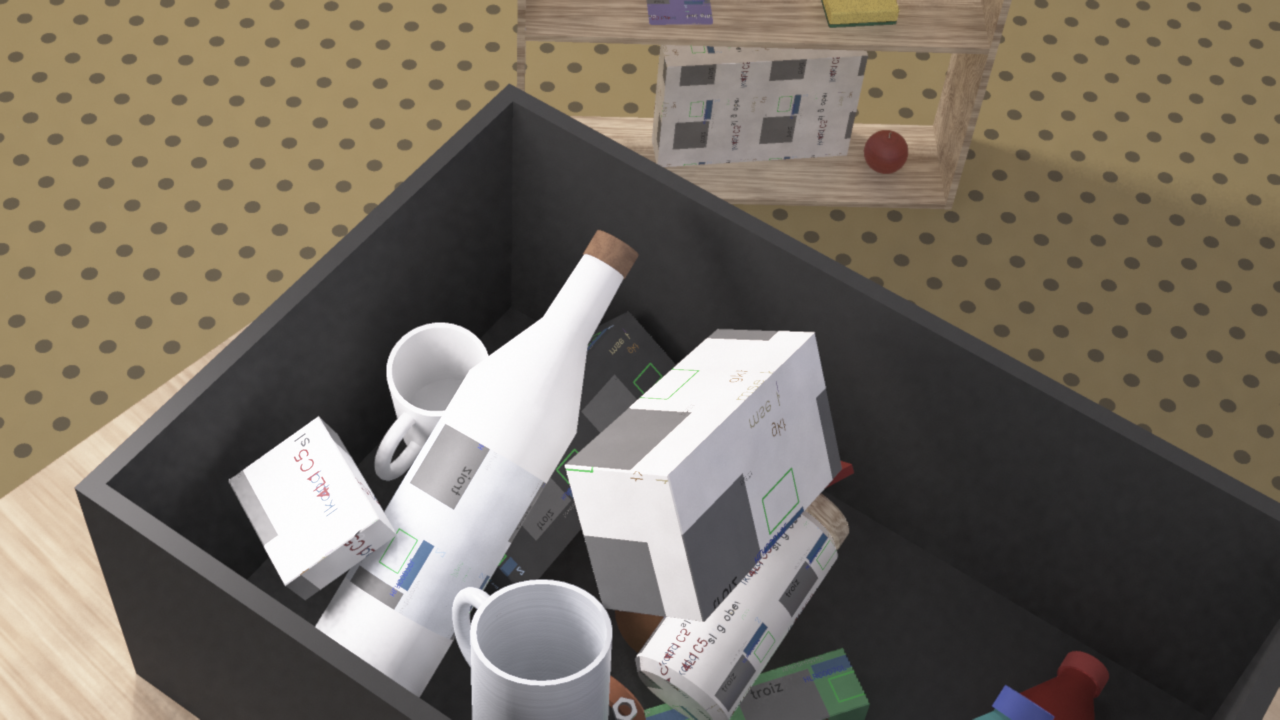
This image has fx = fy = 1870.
Give an estimate of the distance between the bottle at (475,481) and the nut at (626,703). A rough figure will do.
approx 6 inches
Give an estimate of the distance between the jar at (743,623) and the box at (311,508). A rough figure will do.
approx 10 inches
how far away is the jar at (743,623) from the camera in this shot
A rough figure will do.
Looks like 43 inches.
Guess how far the bottle at (475,481) is from the lens. A rough figure will do.
Close to 44 inches.
